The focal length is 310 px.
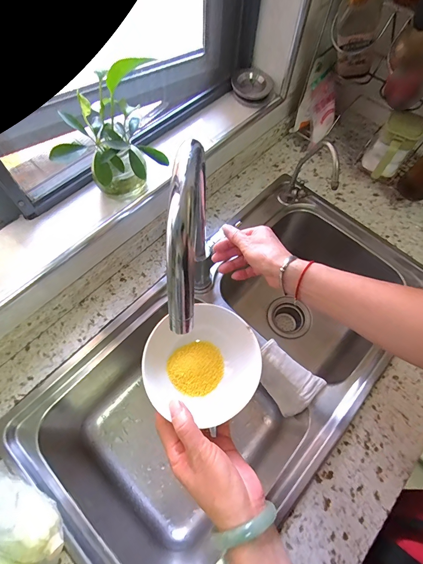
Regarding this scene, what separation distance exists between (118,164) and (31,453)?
0.457m

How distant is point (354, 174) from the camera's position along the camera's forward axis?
0.716 m

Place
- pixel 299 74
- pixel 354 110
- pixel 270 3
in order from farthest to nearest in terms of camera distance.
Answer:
pixel 354 110
pixel 299 74
pixel 270 3

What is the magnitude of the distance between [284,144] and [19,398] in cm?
76.2

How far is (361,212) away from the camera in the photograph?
0.676m

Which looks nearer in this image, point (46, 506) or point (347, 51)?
point (46, 506)

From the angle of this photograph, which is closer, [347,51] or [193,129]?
[347,51]

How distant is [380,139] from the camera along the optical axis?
0.614 meters

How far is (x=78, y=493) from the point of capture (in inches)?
21.32

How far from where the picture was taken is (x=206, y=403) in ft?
1.185

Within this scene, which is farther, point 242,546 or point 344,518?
point 344,518

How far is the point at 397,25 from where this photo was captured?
1.722ft

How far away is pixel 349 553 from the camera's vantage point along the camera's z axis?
42.5 centimetres

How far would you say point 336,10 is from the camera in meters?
0.533

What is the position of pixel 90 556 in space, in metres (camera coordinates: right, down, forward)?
(-0.162, 0.367, 0.414)

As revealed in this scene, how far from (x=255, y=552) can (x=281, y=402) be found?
33.2cm

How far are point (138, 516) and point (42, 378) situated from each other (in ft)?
1.042

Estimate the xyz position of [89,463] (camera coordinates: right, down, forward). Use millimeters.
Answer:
(-235, 350, 598)

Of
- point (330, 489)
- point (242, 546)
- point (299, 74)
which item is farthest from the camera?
point (299, 74)

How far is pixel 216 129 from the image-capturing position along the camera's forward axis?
0.654 metres

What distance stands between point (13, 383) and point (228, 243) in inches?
16.46

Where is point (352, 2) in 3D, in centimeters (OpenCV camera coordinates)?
(20.3, -40.2, 44.5)

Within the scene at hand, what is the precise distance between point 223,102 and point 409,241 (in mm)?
491
